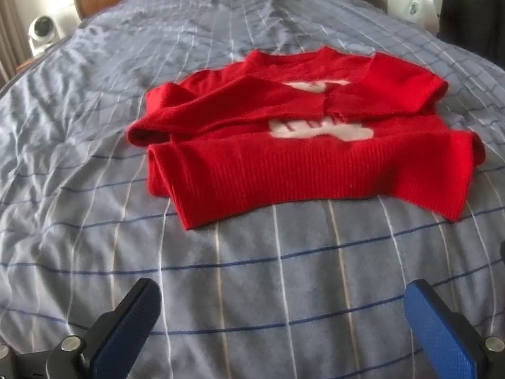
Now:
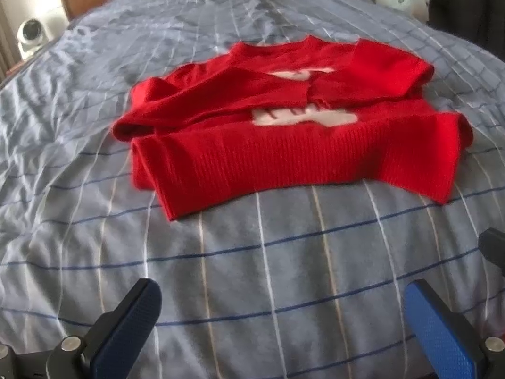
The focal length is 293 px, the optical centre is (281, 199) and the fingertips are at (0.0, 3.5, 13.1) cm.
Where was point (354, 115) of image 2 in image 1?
[369, 130]
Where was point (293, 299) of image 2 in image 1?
[307, 312]
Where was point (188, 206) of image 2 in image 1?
[205, 216]
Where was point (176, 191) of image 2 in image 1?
[192, 200]
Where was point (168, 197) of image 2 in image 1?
[184, 206]
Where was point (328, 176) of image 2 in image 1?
[344, 191]
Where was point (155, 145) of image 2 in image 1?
[172, 152]
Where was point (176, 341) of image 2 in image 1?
[189, 350]
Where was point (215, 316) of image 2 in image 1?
[229, 326]
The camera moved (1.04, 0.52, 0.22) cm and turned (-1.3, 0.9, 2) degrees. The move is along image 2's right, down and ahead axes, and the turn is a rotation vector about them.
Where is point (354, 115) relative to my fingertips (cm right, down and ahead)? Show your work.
Match in image 1: (369, 130)
Lens distortion: small
Corrected for the turn = (369, 130) rotated by (1.3, -0.9, -2) degrees = (362, 120)
Parallax in x = 362 - 354 = 8 px, too small to triangulate
Estimated depth: about 30.7 cm
Right of the camera: about 8.0 cm
Down from the camera: about -9.2 cm
From the fingertips = (right, down, depth) - fingertips = (8.0, -9.2, 30.7) - (0.0, 3.5, 13.1) = (8.0, -12.7, 17.6) cm
Between the fingers? no
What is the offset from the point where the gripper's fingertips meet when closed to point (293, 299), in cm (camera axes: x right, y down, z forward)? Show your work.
Match in image 1: (307, 312)
Lens distortion: too large to triangulate
Estimated depth: about 20.8 cm
Right of the camera: about 0.9 cm
Down from the camera: about 7.4 cm
From the fingertips = (right, down, depth) - fingertips = (0.9, 7.4, 20.8) - (0.0, 3.5, 13.1) = (0.9, 3.9, 7.7) cm
Between the fingers? no
